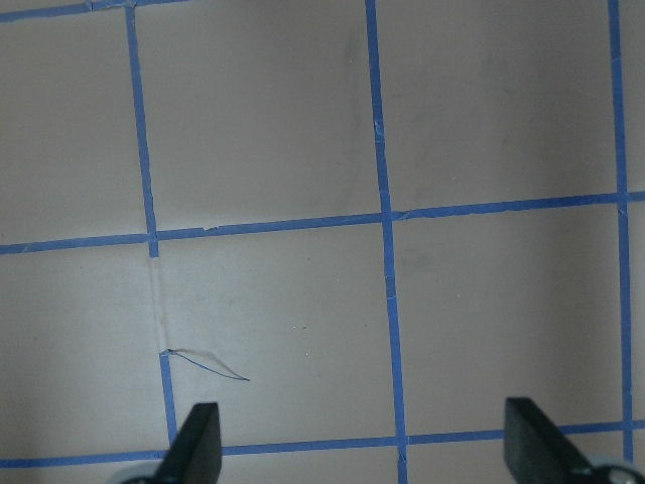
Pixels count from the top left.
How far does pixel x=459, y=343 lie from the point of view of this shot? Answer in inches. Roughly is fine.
Approximately 19 in.

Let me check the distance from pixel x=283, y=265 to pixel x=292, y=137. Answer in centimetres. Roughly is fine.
Approximately 13 cm.

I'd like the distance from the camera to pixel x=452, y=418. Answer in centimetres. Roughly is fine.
Approximately 50 cm.

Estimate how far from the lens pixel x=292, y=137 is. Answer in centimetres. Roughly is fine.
Approximately 48 cm.

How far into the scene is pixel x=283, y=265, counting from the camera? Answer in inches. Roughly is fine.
Approximately 19 in.

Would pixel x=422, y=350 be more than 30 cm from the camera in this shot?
Yes.

